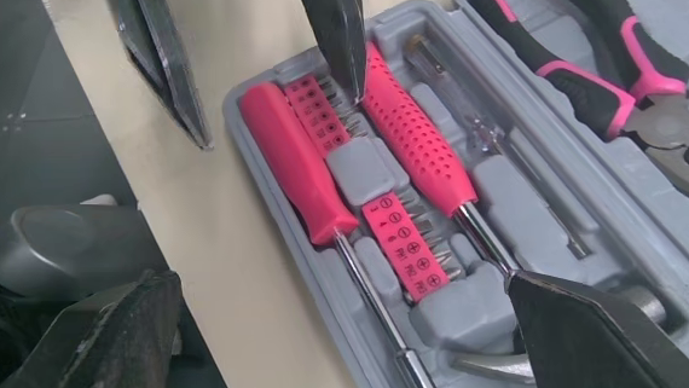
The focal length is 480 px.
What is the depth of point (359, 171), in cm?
20.9
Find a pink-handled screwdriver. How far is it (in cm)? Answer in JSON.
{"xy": [302, 175], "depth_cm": 20.9}
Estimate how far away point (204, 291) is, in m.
0.218
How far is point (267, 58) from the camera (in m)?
0.264
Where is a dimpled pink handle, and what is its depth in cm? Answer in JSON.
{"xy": [415, 140], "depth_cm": 20.7}
